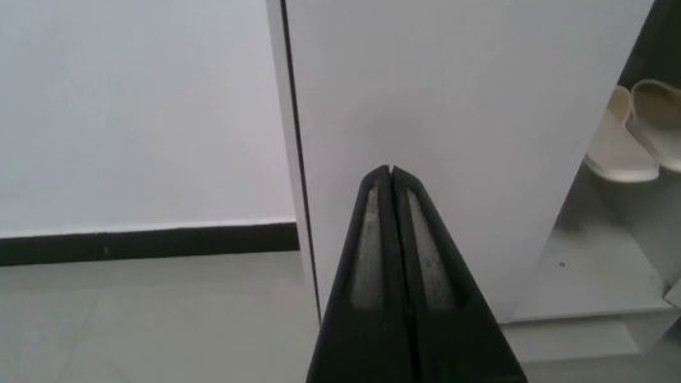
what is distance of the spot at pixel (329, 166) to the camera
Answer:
29.6cm
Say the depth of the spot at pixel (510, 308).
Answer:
43.3cm
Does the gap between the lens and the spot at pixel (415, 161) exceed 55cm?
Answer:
no
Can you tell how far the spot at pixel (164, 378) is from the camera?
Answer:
56.0cm
